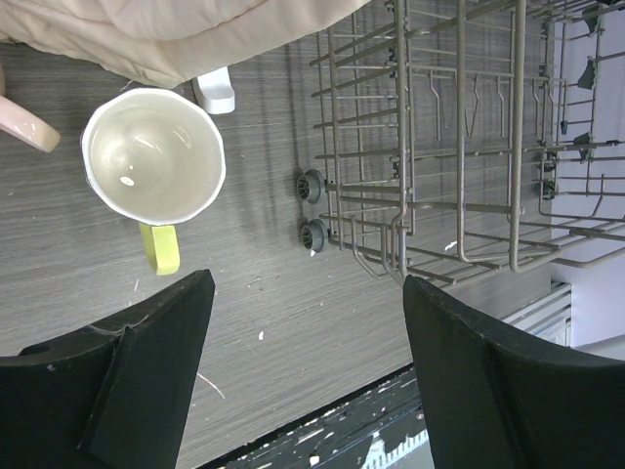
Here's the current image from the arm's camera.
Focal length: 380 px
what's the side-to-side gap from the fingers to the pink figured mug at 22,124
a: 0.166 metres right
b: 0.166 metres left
b
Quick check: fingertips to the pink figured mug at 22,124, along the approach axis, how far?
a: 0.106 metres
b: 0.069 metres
a
